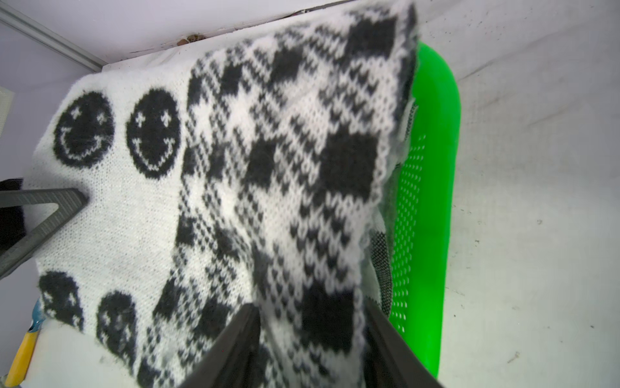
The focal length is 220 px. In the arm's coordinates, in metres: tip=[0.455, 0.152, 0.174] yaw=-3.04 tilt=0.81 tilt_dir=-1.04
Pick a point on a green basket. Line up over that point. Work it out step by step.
Green basket: at (427, 173)
Going straight down, the gripper lands at: (364, 278)
Gap right in the image ≈ 0.060 m
Gap up in the image ≈ 0.071 m
Image right, in the arm's axes = (cos(yaw), sin(yaw)) = (cos(-3.04), sin(-3.04)) = (-0.995, -0.101)
Image up, in the arm's axes = (-sin(yaw), cos(yaw)) = (0.101, -0.995)
Move = gap right × image right + gap up × image up = 0.060 × (-0.995, -0.101) + 0.071 × (0.101, -0.995) = (-0.053, -0.077) m
Goal = tip + move = (0.455, 0.152) + (-0.053, -0.077) = (0.402, 0.075) m
Length of the move = √((-0.053)² + (-0.077)²) = 0.093 m
Already lined up (within 0.02 m)? 0.093 ≥ 0.02, so no
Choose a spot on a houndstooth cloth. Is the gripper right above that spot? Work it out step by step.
Houndstooth cloth: at (224, 155)
Going straight down, the gripper lands at: (364, 278)
Gap right in the image ≈ -0.042 m
Gap up in the image ≈ 0.071 m
Image right, in the arm's axes = (cos(yaw), sin(yaw)) = (cos(-3.04), sin(-3.04)) = (-0.995, -0.101)
Image up, in the arm's axes = (-sin(yaw), cos(yaw)) = (0.101, -0.995)
Move = gap right × image right + gap up × image up = -0.042 × (-0.995, -0.101) + 0.071 × (0.101, -0.995) = (0.049, -0.066) m
Goal = tip + move = (0.455, 0.152) + (0.049, -0.066) = (0.504, 0.086) m
Length of the move = √(0.049² + (-0.066)²) = 0.082 m
Lined up (within 0.02 m)? 0.082 ≥ 0.02, so no
